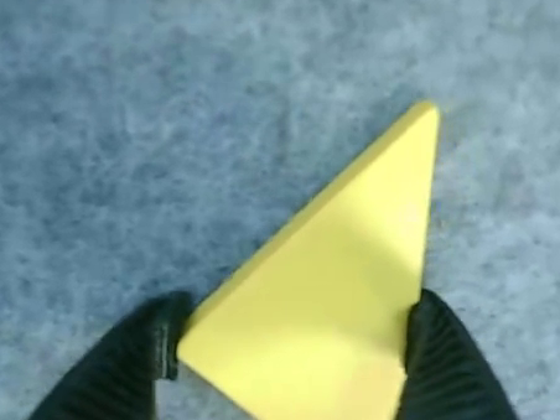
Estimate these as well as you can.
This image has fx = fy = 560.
The range from the camera to the large yellow wooden triangle seen at (328,314) is 9.8cm.
Along the camera's viewing axis, the spot at pixel (263,118) is 8.5cm out.
Measured in 3D, the distance from the large yellow wooden triangle seen at (328,314) to the spot at pixel (502,84) is 4.7cm.
Along the camera's viewing axis, the spot at pixel (497,357) is 10.2cm out.
The depth of the spot at pixel (502,84) is 8.3cm.
Along the camera's viewing axis, the spot at pixel (348,46) is 8.1cm out.
